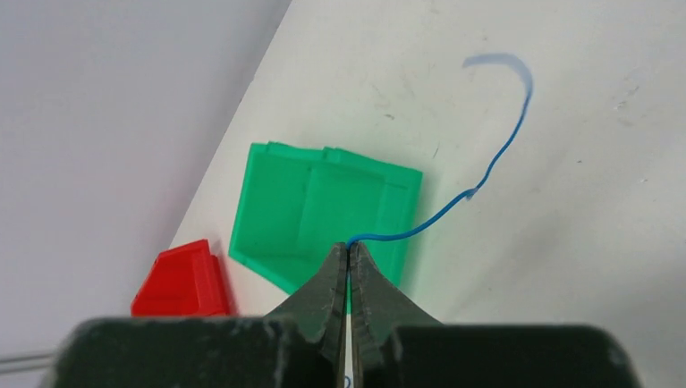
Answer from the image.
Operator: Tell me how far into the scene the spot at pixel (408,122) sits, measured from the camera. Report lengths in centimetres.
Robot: 35 cm or so.
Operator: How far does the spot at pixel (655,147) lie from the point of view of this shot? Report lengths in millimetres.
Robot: It's roughly 212 mm from the lens.
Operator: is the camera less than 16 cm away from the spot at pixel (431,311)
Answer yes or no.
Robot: No
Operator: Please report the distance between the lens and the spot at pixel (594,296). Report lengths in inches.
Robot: It's roughly 9 in from the lens.
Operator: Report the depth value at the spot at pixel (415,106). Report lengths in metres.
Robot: Depth: 0.35 m.
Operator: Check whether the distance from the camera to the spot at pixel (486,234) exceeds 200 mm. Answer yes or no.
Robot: Yes
